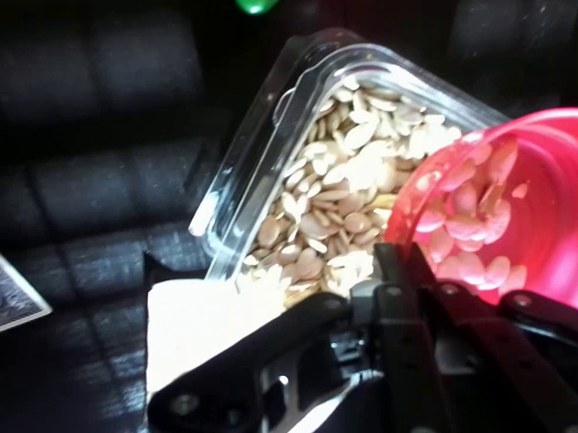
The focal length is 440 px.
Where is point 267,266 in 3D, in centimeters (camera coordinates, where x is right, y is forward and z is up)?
(-1.3, 25.9, -2.9)

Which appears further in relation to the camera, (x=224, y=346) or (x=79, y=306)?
(x=224, y=346)

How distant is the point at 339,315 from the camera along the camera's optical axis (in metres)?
0.114

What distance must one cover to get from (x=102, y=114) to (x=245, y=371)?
20.5 centimetres

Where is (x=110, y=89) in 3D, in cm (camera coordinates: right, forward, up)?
(-9.6, 24.7, 6.9)

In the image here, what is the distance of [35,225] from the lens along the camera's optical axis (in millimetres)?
283

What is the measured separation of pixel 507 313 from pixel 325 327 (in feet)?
0.162

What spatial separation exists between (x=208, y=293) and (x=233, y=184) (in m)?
0.109

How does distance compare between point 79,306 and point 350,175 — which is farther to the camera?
point 79,306

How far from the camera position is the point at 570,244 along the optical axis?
0.193 m

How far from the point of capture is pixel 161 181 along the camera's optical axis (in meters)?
0.281

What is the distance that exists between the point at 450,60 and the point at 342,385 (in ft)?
0.739

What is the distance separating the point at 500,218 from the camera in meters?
0.192

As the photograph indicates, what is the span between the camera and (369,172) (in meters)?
0.251

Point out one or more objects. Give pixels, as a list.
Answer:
- clear container (259,175)

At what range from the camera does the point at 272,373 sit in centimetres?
9.6

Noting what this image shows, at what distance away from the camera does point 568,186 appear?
18.6 centimetres
